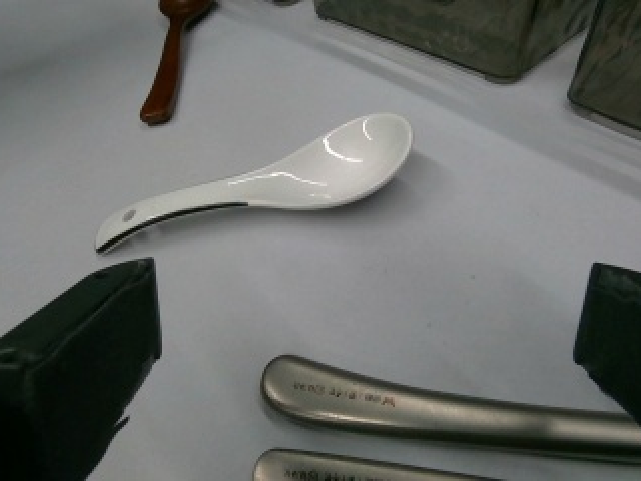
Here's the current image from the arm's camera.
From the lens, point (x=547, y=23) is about 0.20 m away.
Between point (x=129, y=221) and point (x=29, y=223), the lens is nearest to point (x=129, y=221).
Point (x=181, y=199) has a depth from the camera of 0.17 m.
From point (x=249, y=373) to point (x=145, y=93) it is 0.19 m.
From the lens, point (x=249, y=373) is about 0.14 m away.
